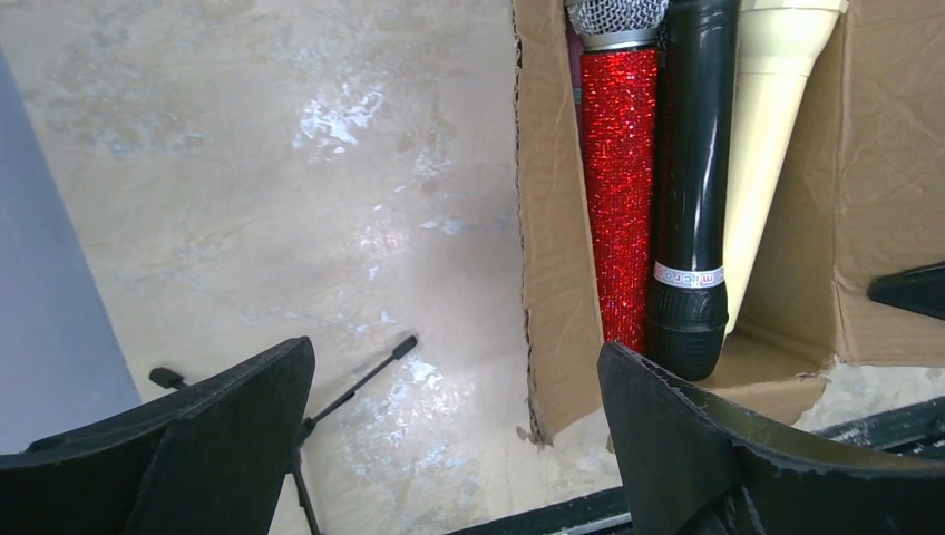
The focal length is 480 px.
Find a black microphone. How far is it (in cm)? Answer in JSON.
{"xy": [687, 300], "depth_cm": 25.3}
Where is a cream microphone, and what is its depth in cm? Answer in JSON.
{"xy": [786, 27], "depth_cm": 23.0}
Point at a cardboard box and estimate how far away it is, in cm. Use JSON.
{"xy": [855, 229], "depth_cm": 24.6}
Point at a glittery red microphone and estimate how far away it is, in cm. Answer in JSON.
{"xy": [615, 25], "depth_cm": 22.7}
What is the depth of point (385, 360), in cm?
39.7
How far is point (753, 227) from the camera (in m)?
0.266
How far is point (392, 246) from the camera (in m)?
0.385
